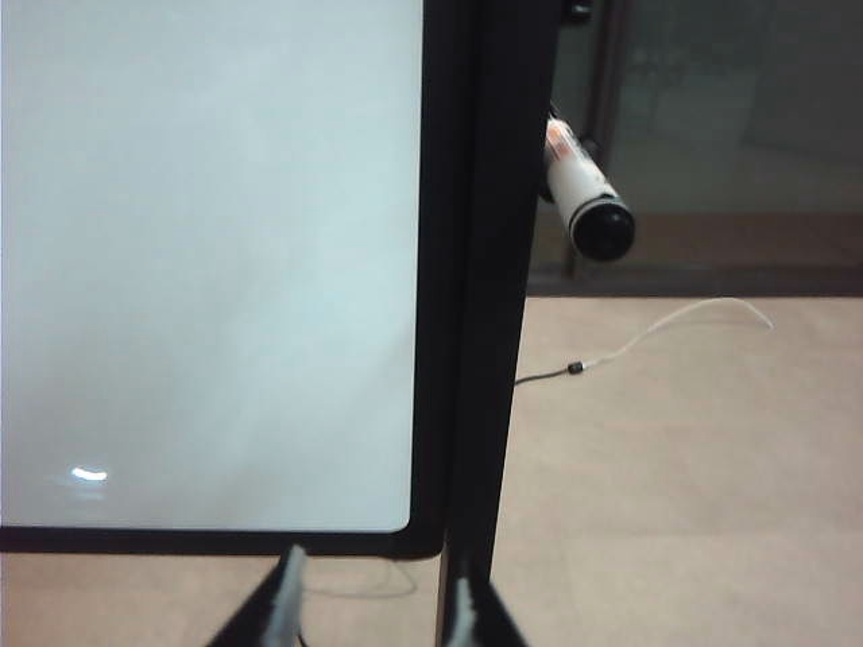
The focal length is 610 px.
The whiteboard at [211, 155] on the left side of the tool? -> yep
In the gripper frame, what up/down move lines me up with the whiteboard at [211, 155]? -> Up by 2.5 cm.
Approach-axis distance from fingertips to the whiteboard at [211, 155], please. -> Roughly 13.0 cm.
